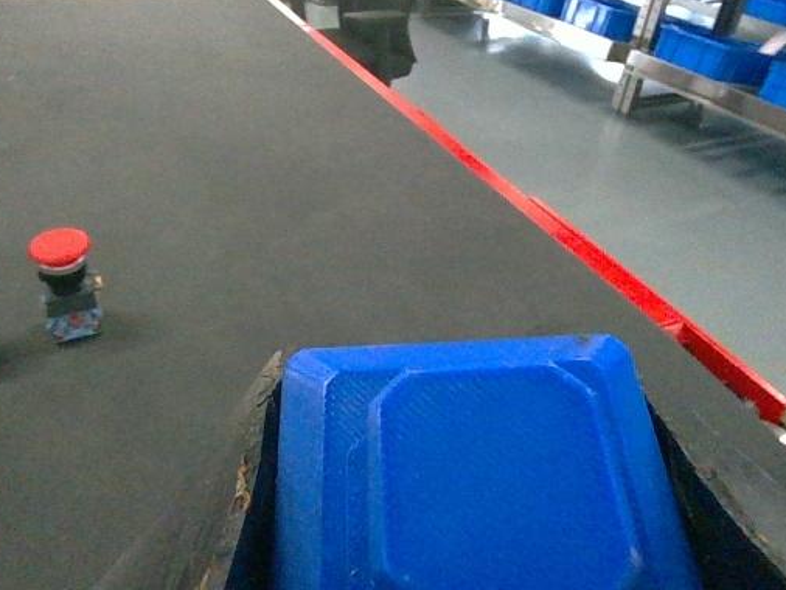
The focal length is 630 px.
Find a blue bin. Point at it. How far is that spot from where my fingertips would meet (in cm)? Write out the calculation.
Where the fingertips would meet: at (444, 375), depth ≈ 10.0 cm
Blue bin: at (459, 465), depth ≈ 6.9 cm
Ahead = object depth - fingertip depth = 6.9 - 10.0 = -3.1 cm
Right of the fingertips ≈ -0.1 cm
Down from the fingertips ≈ 0.3 cm
Total distance = √(ahead² + right² + down²) = √((-3.1)² + (-0.1)² + 0.3²) = 3.1 cm
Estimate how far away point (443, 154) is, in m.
0.796
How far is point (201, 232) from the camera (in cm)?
58.8
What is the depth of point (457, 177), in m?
0.743
